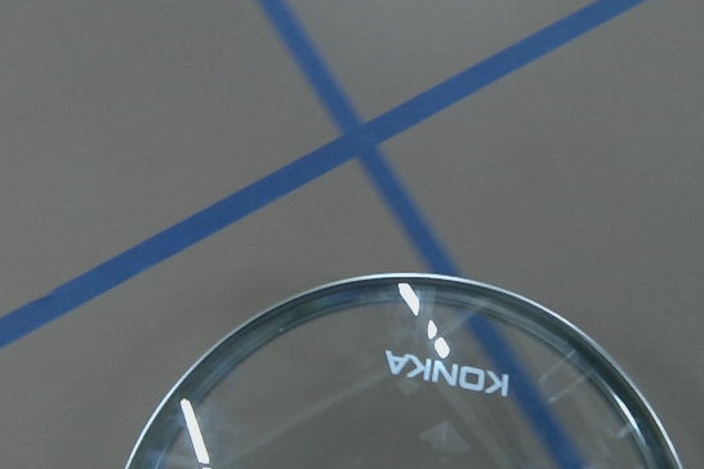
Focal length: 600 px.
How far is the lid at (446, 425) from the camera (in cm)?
19.8
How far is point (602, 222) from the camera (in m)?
0.244
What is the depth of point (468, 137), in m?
0.245
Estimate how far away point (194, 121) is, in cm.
23.7
